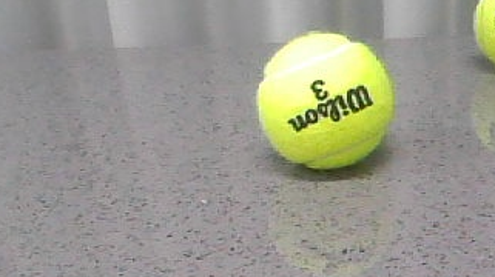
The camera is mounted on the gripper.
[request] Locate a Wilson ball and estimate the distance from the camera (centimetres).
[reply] (324, 100), 36 cm
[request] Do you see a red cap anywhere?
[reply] Nope
